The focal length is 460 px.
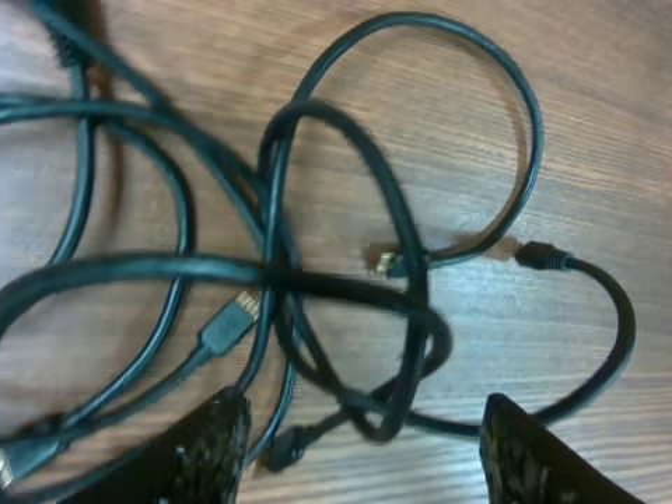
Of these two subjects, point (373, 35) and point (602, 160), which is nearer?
point (373, 35)

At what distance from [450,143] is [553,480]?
0.190 metres

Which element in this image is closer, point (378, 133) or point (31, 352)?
point (31, 352)

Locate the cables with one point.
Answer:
[273, 282]

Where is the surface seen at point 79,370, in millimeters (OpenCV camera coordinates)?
(-99, 46, 182)

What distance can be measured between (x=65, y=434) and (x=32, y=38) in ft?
0.471

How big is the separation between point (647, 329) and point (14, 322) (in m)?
0.358

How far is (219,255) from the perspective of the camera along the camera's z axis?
193 mm

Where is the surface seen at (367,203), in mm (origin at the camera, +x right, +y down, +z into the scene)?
(15, -23, 215)

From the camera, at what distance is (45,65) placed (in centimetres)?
16.6

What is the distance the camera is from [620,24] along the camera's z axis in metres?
0.256

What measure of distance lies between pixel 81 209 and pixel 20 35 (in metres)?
0.061

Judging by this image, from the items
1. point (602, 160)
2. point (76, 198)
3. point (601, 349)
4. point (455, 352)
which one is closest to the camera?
point (76, 198)

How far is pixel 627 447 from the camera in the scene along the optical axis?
12.11 inches

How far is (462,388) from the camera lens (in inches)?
9.77

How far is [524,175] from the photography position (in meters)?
0.245

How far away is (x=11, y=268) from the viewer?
17.1 cm

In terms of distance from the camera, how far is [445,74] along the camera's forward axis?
220 millimetres
